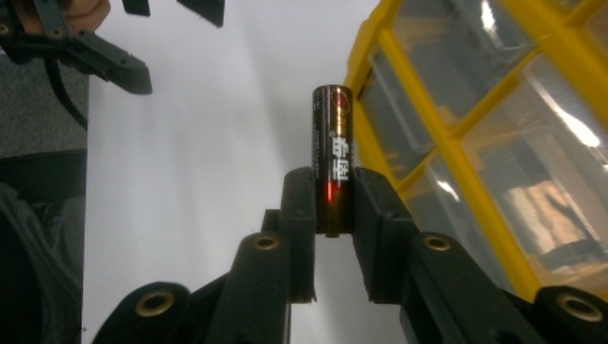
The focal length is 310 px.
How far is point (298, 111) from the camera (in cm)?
36.7
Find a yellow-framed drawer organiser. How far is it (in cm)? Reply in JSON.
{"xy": [478, 75], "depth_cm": 20.1}
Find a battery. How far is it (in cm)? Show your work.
Location: (331, 96)
Edges: (333, 85), (333, 235)
Apparent size = 235 - 85 = 150 px
Real size ~ 5.5 cm
Distance from the camera = focal length * real size / apparent size = 310 * 5.5 / 150 = 11.4 cm
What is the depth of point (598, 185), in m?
0.147
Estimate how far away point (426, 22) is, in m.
0.235
